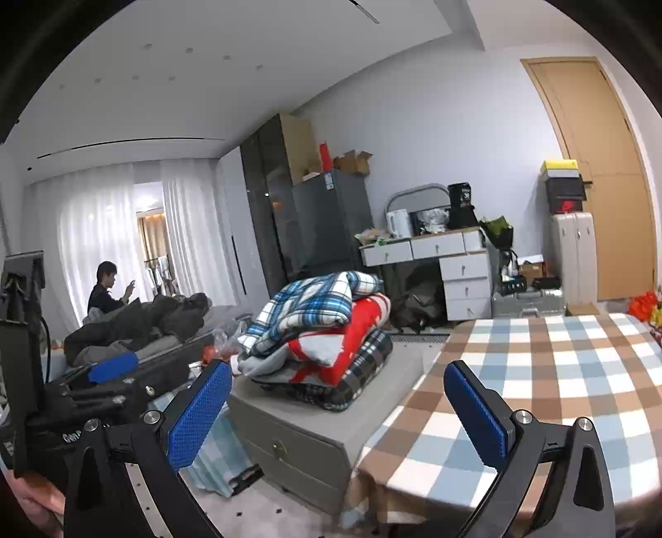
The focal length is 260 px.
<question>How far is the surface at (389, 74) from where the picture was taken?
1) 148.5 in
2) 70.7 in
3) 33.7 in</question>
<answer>2) 70.7 in</answer>
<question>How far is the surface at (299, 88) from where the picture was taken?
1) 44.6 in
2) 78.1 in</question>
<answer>2) 78.1 in</answer>
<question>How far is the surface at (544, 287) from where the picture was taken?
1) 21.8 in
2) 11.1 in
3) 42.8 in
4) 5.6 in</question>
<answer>3) 42.8 in</answer>
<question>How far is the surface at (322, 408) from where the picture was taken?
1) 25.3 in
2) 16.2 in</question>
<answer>2) 16.2 in</answer>
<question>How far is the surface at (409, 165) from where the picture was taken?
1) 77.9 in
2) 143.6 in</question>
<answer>1) 77.9 in</answer>
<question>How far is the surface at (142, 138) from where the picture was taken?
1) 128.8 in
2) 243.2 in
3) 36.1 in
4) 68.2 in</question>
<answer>4) 68.2 in</answer>
